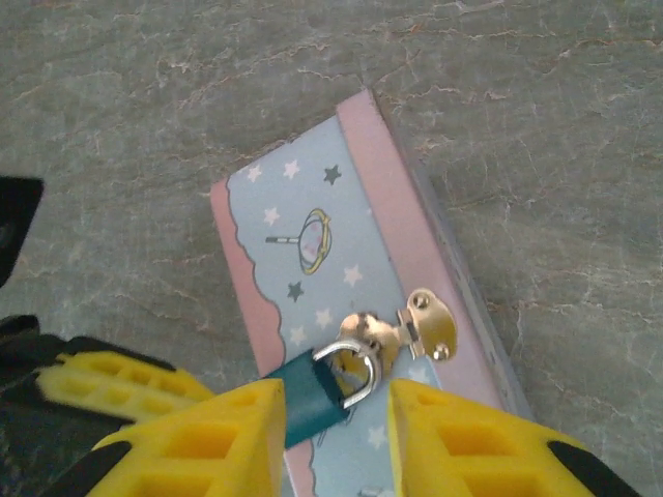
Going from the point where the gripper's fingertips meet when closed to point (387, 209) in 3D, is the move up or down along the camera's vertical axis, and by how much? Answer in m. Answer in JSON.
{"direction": "up", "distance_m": 0.047}

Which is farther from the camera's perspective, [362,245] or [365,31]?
[365,31]

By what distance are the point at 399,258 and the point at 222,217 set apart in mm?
72

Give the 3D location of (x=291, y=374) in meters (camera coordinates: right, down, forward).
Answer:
(-0.014, 0.042, 0.131)

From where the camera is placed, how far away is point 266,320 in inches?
5.76

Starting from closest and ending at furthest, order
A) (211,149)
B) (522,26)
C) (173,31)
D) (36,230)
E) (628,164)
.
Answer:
(628,164), (522,26), (211,149), (173,31), (36,230)

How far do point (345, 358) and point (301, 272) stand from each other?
33 mm

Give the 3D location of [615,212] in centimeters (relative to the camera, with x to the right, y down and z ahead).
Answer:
(15.3, -1.8, 22.0)

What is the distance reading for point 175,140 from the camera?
1.101 feet

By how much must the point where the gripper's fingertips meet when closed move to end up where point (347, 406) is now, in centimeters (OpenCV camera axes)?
(0.3, 1.5, 3.3)

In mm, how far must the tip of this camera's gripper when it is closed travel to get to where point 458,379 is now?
45

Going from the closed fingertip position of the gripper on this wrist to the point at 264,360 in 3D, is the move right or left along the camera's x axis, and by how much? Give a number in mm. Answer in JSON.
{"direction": "left", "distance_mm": 26}

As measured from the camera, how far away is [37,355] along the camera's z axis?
131mm

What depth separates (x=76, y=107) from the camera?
0.384 metres

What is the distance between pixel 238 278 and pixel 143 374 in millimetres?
48

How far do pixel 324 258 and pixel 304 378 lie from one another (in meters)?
0.040

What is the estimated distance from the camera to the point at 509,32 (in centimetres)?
25.1

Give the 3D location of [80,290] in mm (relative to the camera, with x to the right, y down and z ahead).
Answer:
(-226, 40, 355)

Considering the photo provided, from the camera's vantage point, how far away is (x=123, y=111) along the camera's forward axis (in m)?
0.361

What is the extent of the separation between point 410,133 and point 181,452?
0.236m

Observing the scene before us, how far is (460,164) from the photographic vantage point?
252mm

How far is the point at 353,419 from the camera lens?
131 millimetres

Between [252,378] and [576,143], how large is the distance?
255 millimetres

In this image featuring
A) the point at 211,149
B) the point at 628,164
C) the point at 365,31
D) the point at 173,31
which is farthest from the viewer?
the point at 173,31

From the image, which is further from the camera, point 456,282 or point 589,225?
point 589,225

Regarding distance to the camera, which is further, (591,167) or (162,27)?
(162,27)

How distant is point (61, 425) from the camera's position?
0.108 metres
